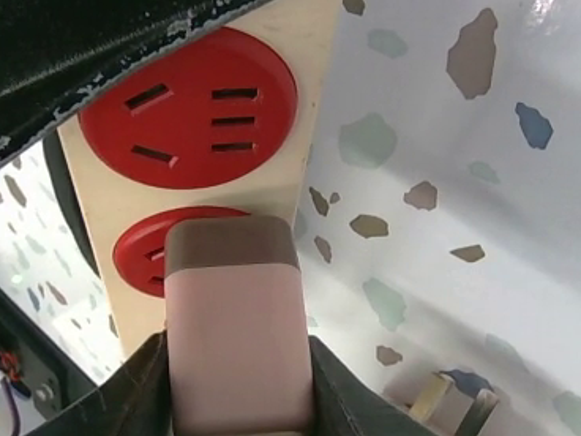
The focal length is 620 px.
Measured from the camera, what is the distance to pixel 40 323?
17.08 inches

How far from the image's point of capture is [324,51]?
10.5 centimetres

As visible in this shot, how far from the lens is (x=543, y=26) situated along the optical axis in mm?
140

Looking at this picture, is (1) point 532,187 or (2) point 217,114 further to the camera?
(1) point 532,187

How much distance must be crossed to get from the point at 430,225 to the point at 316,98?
8.1 cm

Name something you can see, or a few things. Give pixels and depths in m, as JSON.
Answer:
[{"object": "plug", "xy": [232, 342], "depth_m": 0.113}, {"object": "socket", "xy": [185, 105], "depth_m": 0.103}]

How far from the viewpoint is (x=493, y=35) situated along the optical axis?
148 millimetres

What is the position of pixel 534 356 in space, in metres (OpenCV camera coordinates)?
(0.069, 0.040, 0.179)

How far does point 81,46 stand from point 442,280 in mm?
138

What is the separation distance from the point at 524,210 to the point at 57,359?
0.373 m

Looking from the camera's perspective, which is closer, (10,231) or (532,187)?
(532,187)

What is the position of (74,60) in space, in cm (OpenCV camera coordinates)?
(-2.7, -2.0, 7.8)

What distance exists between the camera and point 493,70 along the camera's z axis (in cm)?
15.1

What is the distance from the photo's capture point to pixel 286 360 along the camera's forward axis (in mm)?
113

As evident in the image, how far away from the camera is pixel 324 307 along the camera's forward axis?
0.227 meters

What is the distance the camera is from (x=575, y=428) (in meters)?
0.181

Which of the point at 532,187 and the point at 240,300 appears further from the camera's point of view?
the point at 532,187

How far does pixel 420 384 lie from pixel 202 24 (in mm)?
167
